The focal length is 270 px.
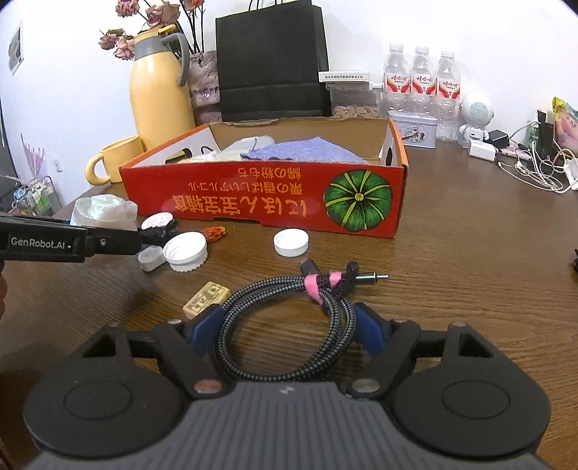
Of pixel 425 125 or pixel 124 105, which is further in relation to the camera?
pixel 124 105

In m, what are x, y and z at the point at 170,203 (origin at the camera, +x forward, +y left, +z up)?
(0.293, 0.138, 0.045)

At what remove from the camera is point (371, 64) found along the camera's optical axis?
0.528 meters

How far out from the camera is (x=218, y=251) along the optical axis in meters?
0.246

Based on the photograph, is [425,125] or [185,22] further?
[185,22]

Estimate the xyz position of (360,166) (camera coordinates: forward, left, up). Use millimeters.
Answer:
(205, -58, 60)

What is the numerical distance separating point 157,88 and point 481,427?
2.085ft

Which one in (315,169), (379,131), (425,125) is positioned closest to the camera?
(315,169)

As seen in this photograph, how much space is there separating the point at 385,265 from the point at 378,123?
269 mm

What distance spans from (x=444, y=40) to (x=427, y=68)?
100 mm

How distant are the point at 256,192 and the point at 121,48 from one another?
1.957 feet

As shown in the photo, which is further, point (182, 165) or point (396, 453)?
point (182, 165)

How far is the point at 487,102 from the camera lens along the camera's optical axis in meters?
0.426

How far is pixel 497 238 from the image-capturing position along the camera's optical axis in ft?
0.733

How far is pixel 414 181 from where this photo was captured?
1.123 ft

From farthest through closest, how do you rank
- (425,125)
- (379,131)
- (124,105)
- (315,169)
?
1. (124,105)
2. (425,125)
3. (379,131)
4. (315,169)

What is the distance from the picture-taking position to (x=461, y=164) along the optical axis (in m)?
0.400

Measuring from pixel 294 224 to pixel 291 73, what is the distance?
42.5 centimetres

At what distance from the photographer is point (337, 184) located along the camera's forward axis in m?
0.221

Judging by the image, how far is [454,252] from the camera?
214 millimetres

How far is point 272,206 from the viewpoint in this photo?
255 millimetres

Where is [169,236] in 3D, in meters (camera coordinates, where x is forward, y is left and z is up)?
(0.251, 0.119, 0.006)
